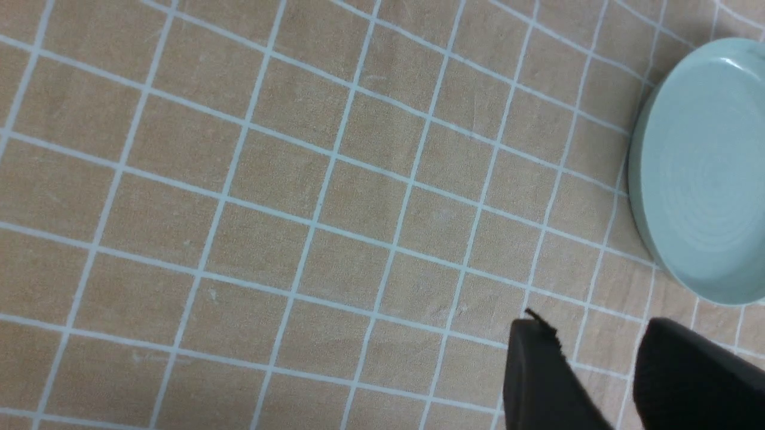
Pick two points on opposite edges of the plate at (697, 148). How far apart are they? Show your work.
Actual span ≈ 17.1 cm
Edges: (696, 49), (696, 292)
Span in the image = 292 - 49 = 243 px
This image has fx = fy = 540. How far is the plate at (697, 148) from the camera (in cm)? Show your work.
Depth = focal length * actual span / span in the image = 540 * 17.1 / 243 = 38.0 cm
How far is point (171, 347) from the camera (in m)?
0.26
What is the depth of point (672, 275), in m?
0.37
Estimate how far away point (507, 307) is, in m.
0.34
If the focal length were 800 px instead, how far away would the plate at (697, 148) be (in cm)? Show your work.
Depth = focal length * actual span / span in the image = 800 * 17.1 / 243 = 56.3 cm
